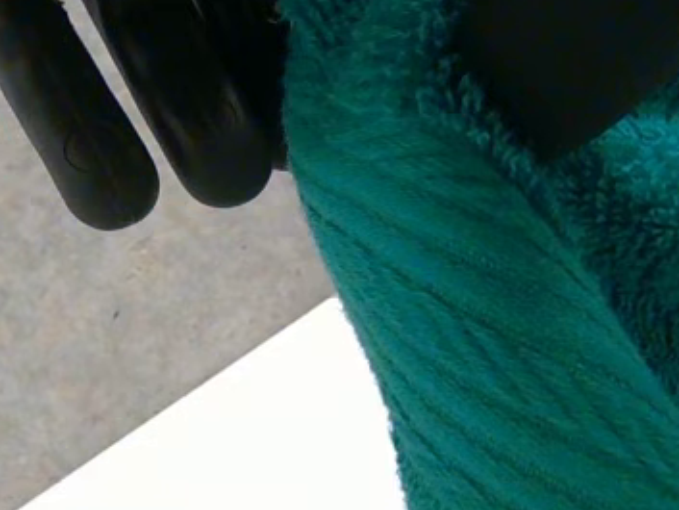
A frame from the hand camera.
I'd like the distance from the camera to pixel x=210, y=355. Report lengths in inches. 28.1 inches.
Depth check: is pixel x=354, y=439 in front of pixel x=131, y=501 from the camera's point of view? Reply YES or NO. YES.
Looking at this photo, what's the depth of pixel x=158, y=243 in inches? 27.0 inches.
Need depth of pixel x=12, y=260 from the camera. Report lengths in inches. 25.4 inches.
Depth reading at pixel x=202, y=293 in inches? 27.7 inches.
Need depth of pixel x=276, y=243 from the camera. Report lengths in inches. 28.3 inches.
